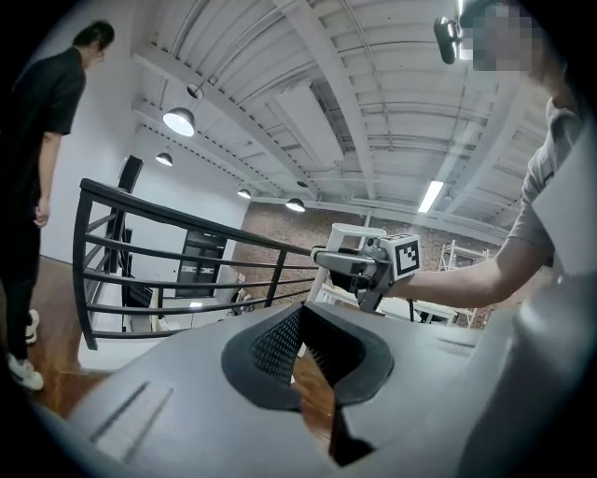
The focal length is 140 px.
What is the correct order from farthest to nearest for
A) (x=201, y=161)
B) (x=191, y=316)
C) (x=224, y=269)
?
1. (x=224, y=269)
2. (x=201, y=161)
3. (x=191, y=316)

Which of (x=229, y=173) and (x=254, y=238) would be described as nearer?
(x=254, y=238)

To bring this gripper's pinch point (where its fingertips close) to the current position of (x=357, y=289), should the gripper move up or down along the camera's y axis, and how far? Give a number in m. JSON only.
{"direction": "down", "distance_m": 0.053}

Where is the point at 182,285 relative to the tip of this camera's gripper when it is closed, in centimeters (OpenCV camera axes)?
(-68.3, 24.5, 54.9)

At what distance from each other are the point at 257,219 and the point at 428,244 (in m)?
6.29

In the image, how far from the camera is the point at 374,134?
1847 mm

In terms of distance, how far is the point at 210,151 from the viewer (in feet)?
10.96

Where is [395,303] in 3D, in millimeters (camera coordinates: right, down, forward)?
(815, 592, 987)

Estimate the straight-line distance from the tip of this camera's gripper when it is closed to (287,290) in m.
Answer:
4.93

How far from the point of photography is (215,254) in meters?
6.05

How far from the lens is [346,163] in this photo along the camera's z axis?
2895 mm

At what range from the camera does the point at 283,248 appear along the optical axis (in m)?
1.33

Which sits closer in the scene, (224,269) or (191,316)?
(191,316)

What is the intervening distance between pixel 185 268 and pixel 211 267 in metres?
1.23

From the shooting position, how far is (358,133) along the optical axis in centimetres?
165.9

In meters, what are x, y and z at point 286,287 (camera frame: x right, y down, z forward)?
(-0.405, 1.839, 4.703)

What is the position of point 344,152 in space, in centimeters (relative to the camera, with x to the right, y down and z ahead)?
(83.0, -146.6, 227.4)

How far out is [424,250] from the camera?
287.4 centimetres

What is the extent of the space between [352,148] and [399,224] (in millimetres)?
2414

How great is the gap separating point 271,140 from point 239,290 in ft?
18.24

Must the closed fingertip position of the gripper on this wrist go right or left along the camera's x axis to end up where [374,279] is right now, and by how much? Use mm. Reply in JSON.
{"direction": "right", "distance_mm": 124}

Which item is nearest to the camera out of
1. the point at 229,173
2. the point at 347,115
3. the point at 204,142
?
the point at 347,115

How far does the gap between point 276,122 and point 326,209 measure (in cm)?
303.9

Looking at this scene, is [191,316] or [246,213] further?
[246,213]

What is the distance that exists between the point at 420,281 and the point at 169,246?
6.62m

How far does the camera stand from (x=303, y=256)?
463.2 centimetres

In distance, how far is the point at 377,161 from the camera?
2451mm
